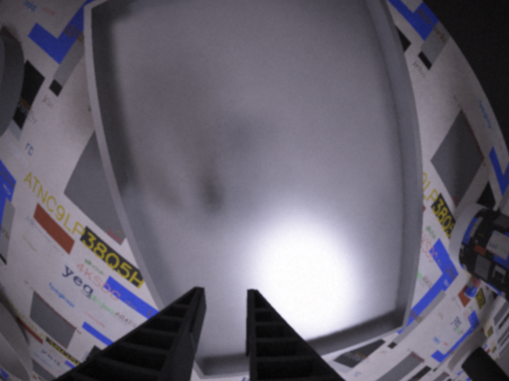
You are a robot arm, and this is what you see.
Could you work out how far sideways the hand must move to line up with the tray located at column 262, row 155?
Compared with the fingertips, the tray located at column 262, row 155 sits off to the side by 2 cm to the right.
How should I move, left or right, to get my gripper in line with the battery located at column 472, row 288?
To center on the battery located at column 472, row 288, the arm must translate right.
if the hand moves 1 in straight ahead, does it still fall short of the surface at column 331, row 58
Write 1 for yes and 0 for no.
1
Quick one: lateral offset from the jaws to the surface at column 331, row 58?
The side-to-side move that centers the gripper on the surface at column 331, row 58 is 6 cm to the right.
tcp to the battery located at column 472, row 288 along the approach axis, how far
The battery located at column 472, row 288 lies ahead of the gripper tips, along the gripper axis, by 5 cm.
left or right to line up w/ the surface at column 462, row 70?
To grasp the surface at column 462, row 70, the jaws have to slide right.
